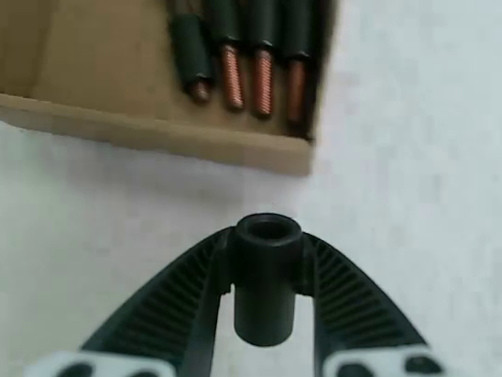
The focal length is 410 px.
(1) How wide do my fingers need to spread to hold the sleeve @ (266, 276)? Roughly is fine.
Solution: My estimate is 19 mm.
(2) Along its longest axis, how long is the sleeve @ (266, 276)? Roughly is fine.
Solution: About 40 mm, I think.
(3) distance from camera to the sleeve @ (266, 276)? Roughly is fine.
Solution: Estimated at 116 mm.
